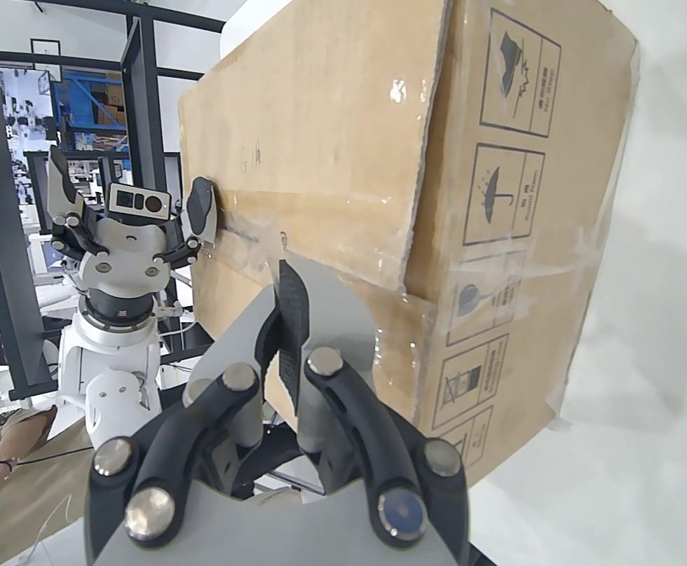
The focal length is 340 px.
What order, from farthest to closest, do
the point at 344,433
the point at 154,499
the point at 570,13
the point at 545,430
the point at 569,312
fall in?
the point at 545,430, the point at 569,312, the point at 570,13, the point at 344,433, the point at 154,499

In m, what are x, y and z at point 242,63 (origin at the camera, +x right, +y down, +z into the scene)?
(-0.061, -0.133, 0.189)

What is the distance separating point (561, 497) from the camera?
0.877 feet

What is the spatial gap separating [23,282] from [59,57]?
1.847 ft

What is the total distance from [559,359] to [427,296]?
0.149 metres

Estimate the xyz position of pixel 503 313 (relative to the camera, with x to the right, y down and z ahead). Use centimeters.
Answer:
(6.7, 1.3, 15.4)

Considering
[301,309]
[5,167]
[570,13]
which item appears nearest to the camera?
[301,309]

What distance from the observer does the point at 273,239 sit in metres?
0.200

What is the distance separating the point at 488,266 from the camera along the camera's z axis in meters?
0.134

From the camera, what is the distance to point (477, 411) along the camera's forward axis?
16.6 centimetres

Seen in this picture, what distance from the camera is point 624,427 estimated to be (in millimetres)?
230

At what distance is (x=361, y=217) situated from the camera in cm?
13.5

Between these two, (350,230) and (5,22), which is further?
(5,22)

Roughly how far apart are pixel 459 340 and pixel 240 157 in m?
0.172

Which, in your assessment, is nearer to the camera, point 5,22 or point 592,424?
point 592,424

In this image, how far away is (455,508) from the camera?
6.5 cm

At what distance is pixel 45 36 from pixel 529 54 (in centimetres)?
340.6

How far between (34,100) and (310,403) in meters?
3.044

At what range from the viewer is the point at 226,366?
0.087 meters

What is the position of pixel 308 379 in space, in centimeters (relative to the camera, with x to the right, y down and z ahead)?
(-0.9, 2.3, 8.2)

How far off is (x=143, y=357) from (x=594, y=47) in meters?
0.422

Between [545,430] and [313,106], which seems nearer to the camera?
[313,106]

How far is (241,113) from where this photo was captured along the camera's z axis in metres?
0.202
